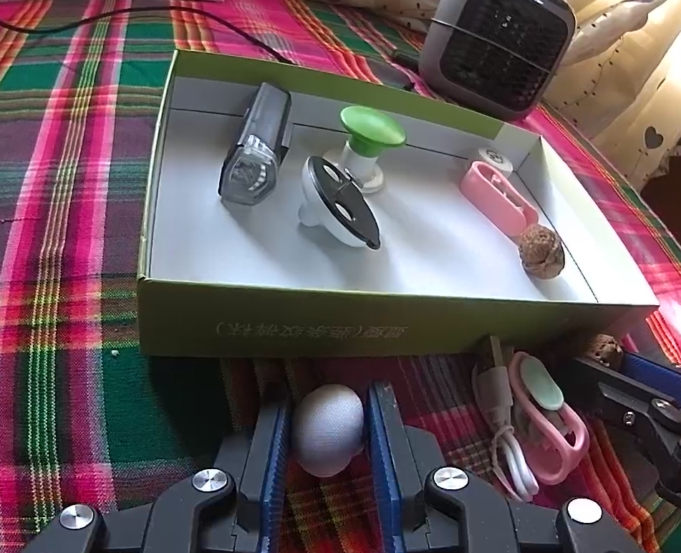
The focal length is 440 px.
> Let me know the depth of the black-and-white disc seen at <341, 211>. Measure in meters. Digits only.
0.163
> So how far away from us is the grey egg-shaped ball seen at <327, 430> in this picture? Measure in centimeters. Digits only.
10.7
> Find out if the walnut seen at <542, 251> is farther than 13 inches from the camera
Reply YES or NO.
NO
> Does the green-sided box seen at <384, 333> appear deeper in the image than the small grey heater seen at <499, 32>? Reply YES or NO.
NO
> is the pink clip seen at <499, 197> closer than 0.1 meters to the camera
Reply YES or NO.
NO
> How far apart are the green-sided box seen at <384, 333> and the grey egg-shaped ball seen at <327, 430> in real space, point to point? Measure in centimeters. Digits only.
4.1
